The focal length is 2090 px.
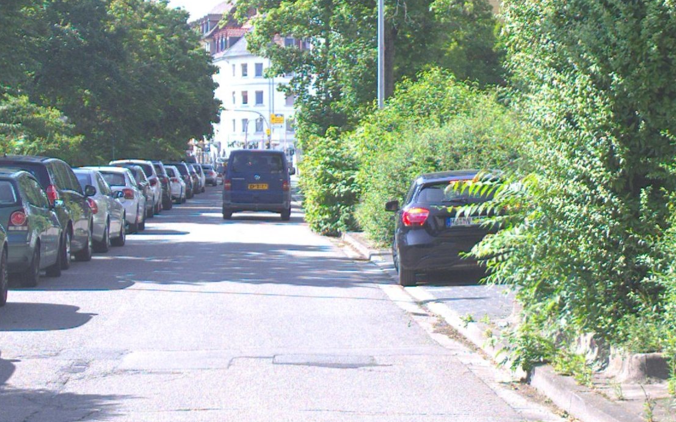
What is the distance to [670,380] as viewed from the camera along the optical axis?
1317cm

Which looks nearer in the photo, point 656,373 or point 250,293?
point 656,373

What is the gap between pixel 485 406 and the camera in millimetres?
13554

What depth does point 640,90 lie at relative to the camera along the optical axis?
43.7 ft

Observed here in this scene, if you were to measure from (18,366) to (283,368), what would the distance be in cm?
199

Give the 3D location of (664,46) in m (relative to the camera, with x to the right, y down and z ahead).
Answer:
(2.05, -1.03, 13.19)

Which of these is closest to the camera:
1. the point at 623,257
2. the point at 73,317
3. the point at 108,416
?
the point at 108,416

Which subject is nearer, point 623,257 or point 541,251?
point 623,257

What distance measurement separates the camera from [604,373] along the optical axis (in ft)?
43.8

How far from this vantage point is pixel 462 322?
829 inches

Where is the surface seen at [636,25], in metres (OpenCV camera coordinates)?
(1.89, -1.18, 13.37)

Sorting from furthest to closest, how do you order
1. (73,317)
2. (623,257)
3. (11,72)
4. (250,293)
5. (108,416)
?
(11,72), (250,293), (73,317), (623,257), (108,416)

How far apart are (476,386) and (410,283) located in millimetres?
12819

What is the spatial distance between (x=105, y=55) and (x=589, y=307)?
145 ft

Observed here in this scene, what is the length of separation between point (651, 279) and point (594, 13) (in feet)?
5.87

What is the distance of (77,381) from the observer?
14.8 m

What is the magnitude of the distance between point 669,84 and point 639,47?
304 mm

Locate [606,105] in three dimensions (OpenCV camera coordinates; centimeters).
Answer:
(173, -68, 1356)

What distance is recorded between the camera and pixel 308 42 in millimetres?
72920

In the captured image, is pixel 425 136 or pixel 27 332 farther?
pixel 425 136

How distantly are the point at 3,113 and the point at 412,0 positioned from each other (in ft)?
37.7

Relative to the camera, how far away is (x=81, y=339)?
1805 centimetres

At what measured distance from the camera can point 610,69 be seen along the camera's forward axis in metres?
13.5
